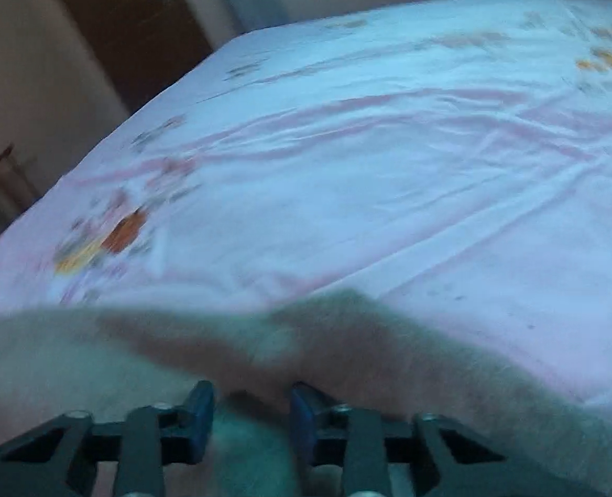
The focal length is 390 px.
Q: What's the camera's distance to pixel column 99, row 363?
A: 190 mm
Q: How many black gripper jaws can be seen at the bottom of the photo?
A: There are two black gripper jaws.
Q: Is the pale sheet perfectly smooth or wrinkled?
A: The pale sheet is wrinkled, with creases running across it.
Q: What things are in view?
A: A pale sheet with a flower-like pattern, a fuzzy greenish-brown cloth, a black gripper, and a wall with a dark brown panel in the background.
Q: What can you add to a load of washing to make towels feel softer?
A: Fabric softener
